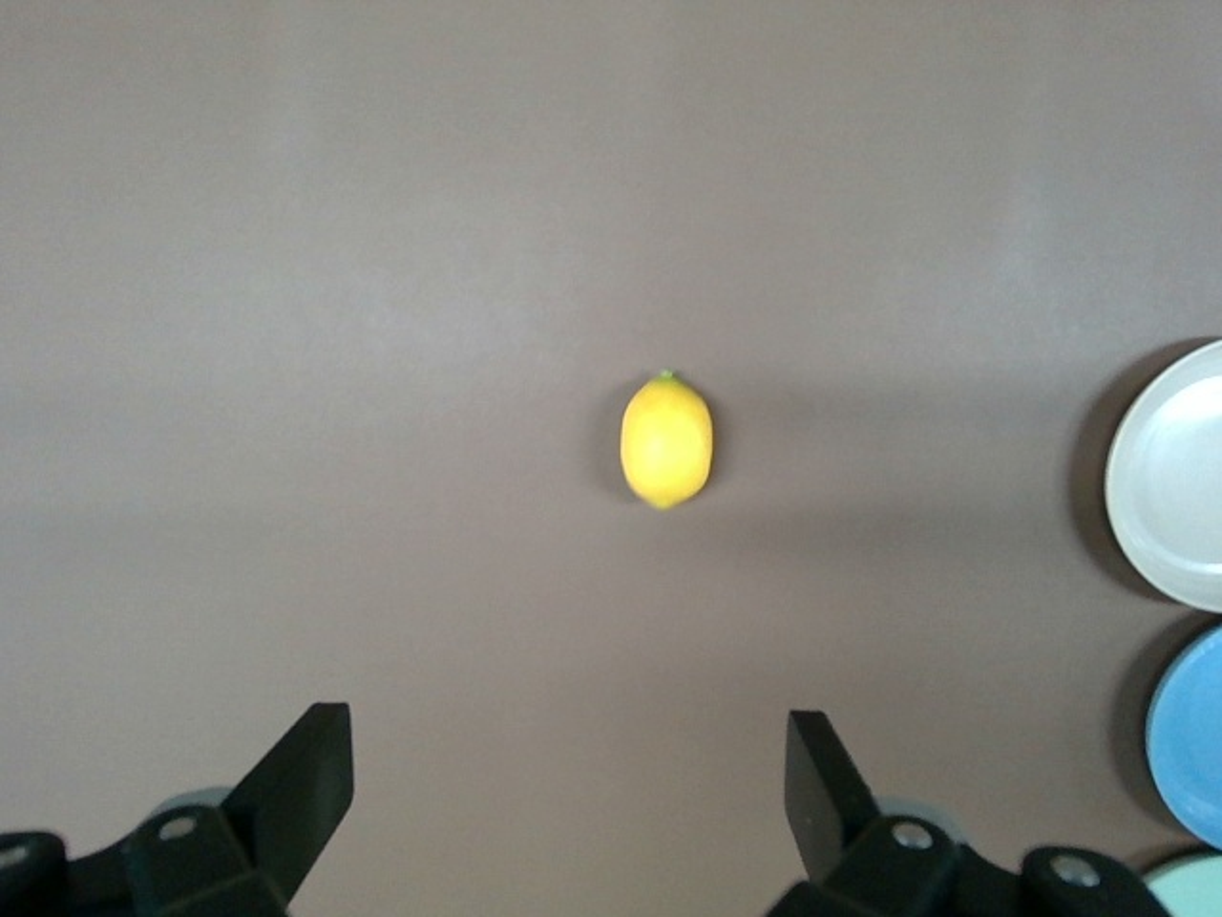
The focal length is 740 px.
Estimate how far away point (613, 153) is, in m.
0.516
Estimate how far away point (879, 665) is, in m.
0.561
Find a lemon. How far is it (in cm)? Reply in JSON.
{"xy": [669, 425], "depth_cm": 48.7}
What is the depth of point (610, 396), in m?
0.539
